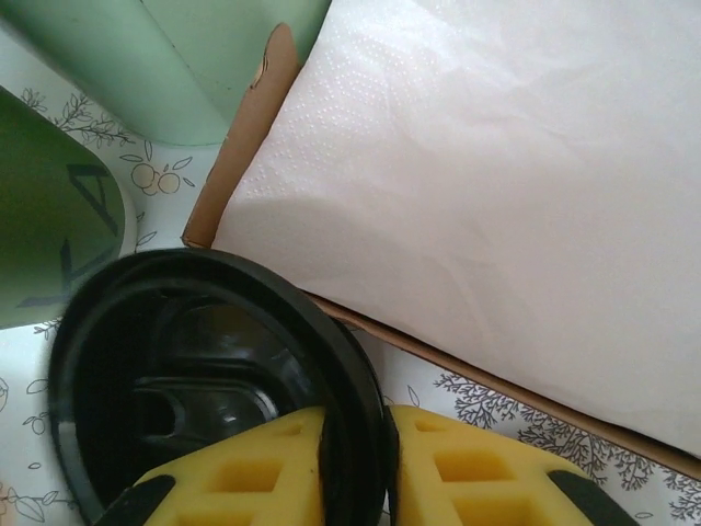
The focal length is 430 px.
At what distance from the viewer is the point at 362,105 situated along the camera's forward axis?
11.5cm

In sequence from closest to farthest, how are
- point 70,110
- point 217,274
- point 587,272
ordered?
point 217,274 < point 587,272 < point 70,110

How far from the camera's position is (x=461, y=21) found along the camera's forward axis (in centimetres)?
11.8

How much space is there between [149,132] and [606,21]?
0.485 ft

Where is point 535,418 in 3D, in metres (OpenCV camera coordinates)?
(0.063, 0.054, 0.147)

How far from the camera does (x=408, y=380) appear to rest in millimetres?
150

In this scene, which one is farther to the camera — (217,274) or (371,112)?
(371,112)

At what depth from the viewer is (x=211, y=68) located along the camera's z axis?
0.373 ft

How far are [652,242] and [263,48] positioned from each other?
116mm

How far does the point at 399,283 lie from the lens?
105 millimetres

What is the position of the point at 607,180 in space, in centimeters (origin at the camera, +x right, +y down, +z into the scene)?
(6.7, -2.2, 11.3)

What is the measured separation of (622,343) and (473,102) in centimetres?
7.2

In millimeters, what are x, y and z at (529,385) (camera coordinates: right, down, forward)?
(42, 29, 100)

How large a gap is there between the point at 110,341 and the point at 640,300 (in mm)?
131

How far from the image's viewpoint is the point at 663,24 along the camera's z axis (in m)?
0.119

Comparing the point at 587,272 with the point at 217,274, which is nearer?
the point at 217,274

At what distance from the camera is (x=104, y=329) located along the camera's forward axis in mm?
99

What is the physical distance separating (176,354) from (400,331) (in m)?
0.057

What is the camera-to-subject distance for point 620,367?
4.02 inches

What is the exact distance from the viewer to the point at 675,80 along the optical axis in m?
0.117

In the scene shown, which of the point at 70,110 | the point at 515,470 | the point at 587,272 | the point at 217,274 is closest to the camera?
the point at 515,470

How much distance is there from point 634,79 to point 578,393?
0.285 feet
